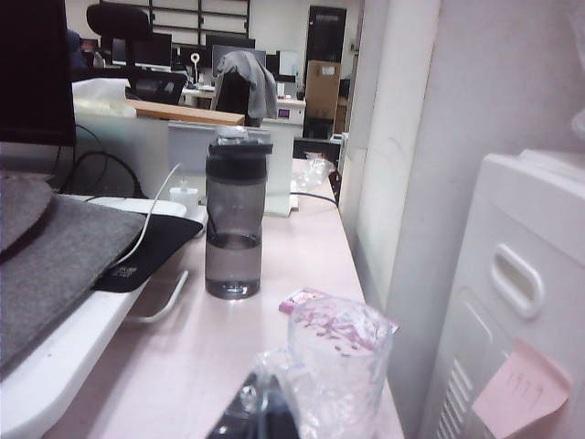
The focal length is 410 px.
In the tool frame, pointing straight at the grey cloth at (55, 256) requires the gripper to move down.
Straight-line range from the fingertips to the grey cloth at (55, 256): 39.2 centimetres.
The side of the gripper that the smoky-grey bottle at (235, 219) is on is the left.
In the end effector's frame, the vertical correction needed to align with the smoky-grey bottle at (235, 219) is 15.6 centimetres down.
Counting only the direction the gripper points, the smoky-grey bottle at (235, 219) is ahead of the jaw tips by 36.1 centimetres.
